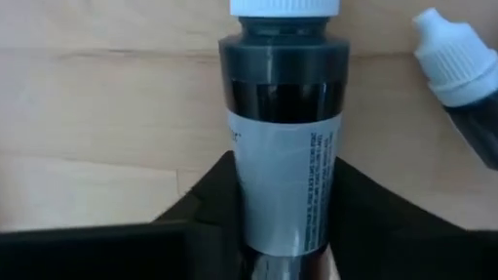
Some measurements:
The distance from the camera to the white cap at (466, 70) comes out to 7.4 cm.
In real life, the white cap at (466, 70) is about 2.5 cm long.
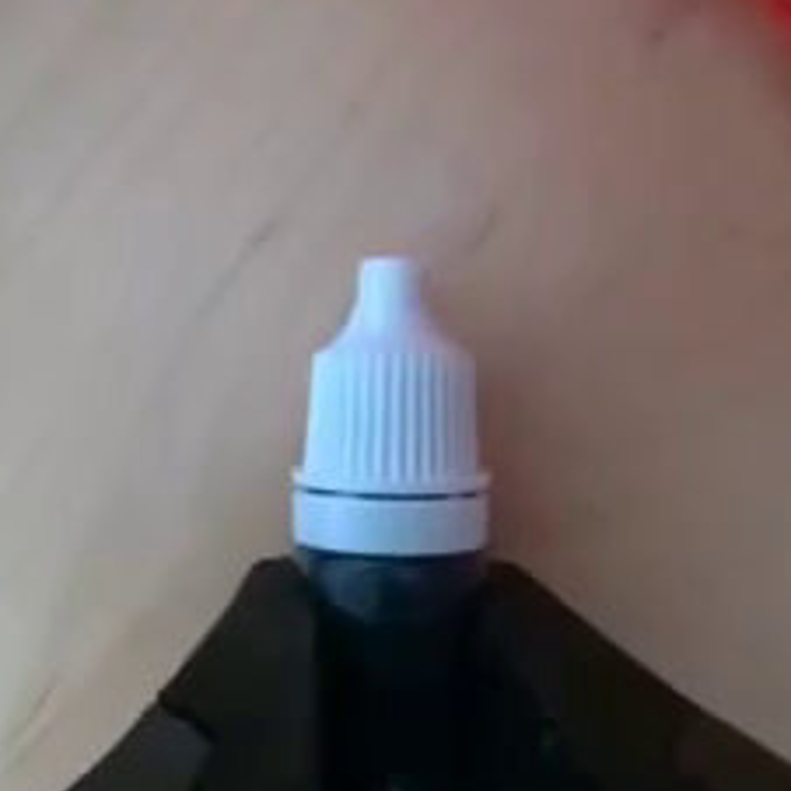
The distance from the camera to the white cap comes out to 8.6 cm.
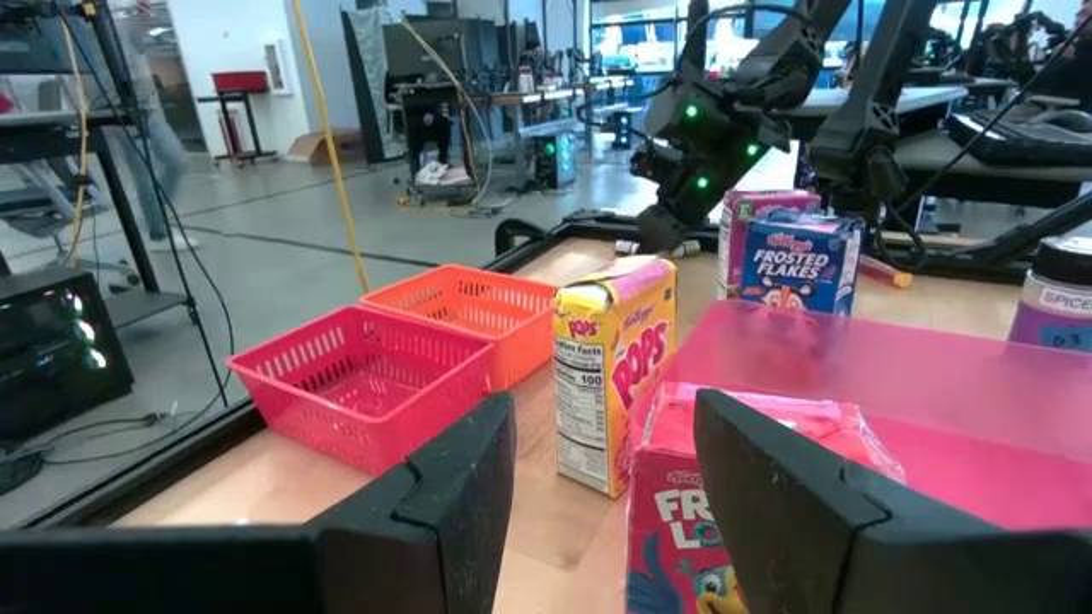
The distance from the camera to the orange bin comes out to 50.8 cm.
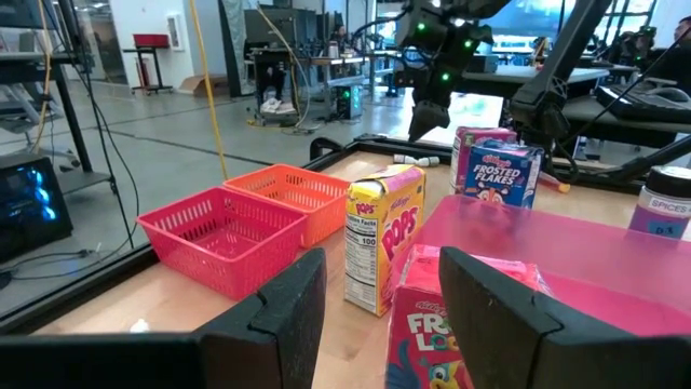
The distance from the camera to the yellow box at (384, 195) comes out to 27.4 cm.
